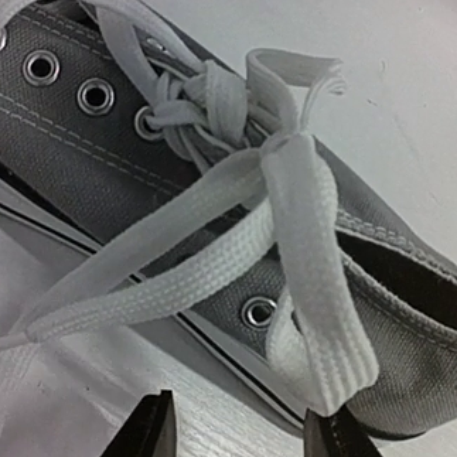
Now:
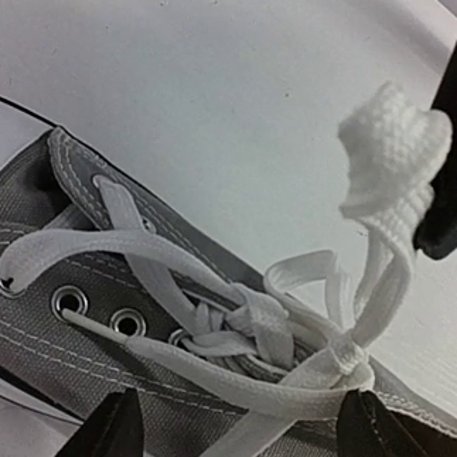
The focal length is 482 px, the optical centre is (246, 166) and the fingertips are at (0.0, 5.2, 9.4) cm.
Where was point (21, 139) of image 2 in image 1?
out of view
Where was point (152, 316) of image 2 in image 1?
[121, 88]
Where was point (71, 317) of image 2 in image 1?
[40, 80]
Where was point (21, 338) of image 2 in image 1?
out of view
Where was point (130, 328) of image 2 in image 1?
[99, 99]
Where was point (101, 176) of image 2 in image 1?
out of view
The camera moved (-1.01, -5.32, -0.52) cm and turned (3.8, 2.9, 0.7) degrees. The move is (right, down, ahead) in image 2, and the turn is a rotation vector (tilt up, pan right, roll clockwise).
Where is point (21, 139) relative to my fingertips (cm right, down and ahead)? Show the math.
Same point in image 1: out of view, so can't triangulate
Depth by eye ~ 13.5 cm
Right of the camera ~ -6.8 cm
Down from the camera ~ -0.8 cm
Offset = (right, down, depth) - fingertips = (-6.8, -0.8, 13.5) - (0.0, 5.2, 9.4) = (-6.8, -6.0, 4.1) cm
Would the fingertips close on that exact spot? no
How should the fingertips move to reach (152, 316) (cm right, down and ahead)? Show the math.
Same point in image 1: (121, 88)
Lens distortion: small
Corrected for the turn = (121, 88) rotated by (-3.8, -2.9, -0.7) degrees = (95, 121)
Parallax in y = 121 - 316 = -195 px
Pixels from centre = 121 - 166 = -45 px
Depth = (focal length * move down - pixels from centre * move ahead) / parallax = (482 * (-5.32) - (-45) * (-0.52)) / (-195) = (-2564.24 - 23.4) / (-195) = -2587.64 / (-195) = 13.3 cm
Right of the camera ~ -2.7 cm
Down from the camera ~ 4.3 cm
Offset = (right, down, depth) - fingertips = (-2.7, 4.3, 13.3) - (0.0, 5.2, 9.4) = (-2.7, -0.9, 3.9) cm
Would the fingertips close on that exact spot? no
